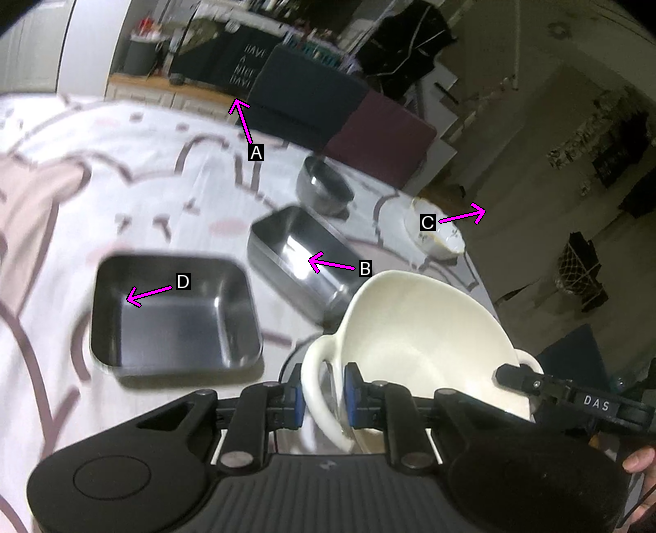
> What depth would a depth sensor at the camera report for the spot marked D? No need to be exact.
around 9 inches
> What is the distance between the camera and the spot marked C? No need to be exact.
around 107 inches
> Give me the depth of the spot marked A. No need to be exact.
around 65 inches
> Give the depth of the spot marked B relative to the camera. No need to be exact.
around 15 inches
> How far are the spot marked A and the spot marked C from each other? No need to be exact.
around 97 inches
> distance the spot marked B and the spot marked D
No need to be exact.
around 9 inches
